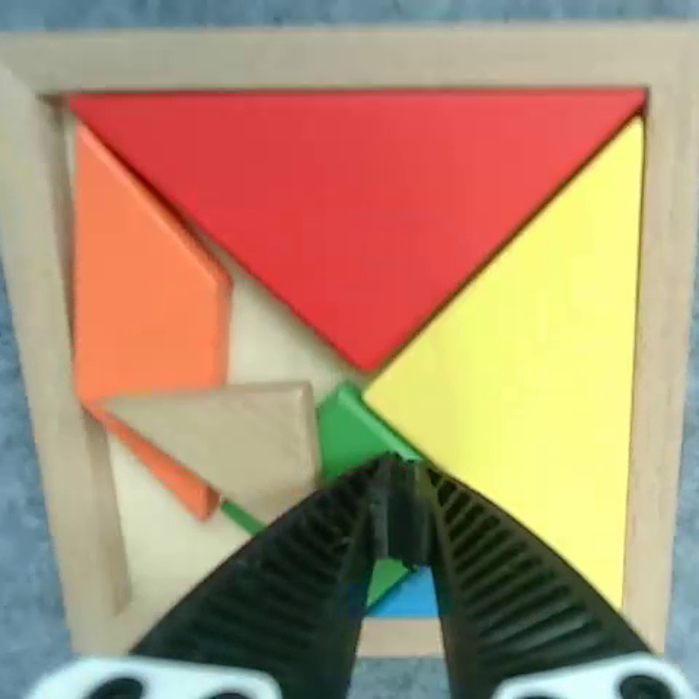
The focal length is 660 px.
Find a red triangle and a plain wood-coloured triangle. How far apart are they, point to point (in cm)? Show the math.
Red triangle: at (361, 203), depth ≈ 11.2 cm
Plain wood-coloured triangle: at (245, 437), depth ≈ 12.2 cm
Offset in the image plane ≈ 4.7 cm
Depth offset = 12.2 - 11.2 = 1.0 cm
Straight-line distance = sqrt(offset in the image plane^2 + depth offset^2) = sqrt(4.7^2 + 1.0^2) = 4.8 cm
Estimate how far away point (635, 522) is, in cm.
12.6
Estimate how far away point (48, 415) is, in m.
0.125
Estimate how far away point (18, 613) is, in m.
0.142
